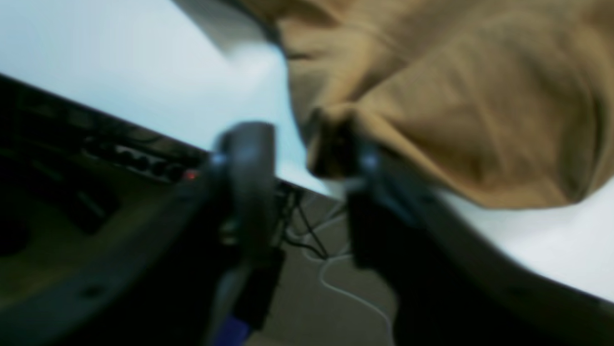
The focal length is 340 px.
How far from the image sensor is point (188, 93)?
0.16m

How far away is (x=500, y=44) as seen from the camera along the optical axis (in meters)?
0.12

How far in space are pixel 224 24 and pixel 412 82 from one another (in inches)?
3.49

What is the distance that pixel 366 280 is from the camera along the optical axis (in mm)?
898

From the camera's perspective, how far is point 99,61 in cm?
15.4

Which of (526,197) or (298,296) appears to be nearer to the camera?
(526,197)

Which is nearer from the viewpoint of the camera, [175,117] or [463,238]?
[463,238]

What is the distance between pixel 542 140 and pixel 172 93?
0.15 metres

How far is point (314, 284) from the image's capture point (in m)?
0.89

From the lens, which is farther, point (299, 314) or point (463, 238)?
point (299, 314)

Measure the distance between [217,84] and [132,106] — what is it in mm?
40

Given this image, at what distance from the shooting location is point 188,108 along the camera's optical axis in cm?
15.7

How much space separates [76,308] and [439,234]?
0.209 ft

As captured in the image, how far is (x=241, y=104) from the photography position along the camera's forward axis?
0.16 meters

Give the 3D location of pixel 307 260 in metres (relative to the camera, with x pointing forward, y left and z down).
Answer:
(0.889, -0.003, 0.227)

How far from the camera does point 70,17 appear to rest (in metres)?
0.15

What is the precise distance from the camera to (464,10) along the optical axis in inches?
5.21

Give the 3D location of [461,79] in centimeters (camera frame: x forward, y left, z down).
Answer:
(12.0, -5.4, -3.3)

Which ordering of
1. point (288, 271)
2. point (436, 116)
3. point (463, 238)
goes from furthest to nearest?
point (288, 271)
point (436, 116)
point (463, 238)

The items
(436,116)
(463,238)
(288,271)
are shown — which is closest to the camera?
(463,238)

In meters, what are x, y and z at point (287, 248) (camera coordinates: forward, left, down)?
(0.884, 0.049, 0.195)

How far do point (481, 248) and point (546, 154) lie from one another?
9.1cm
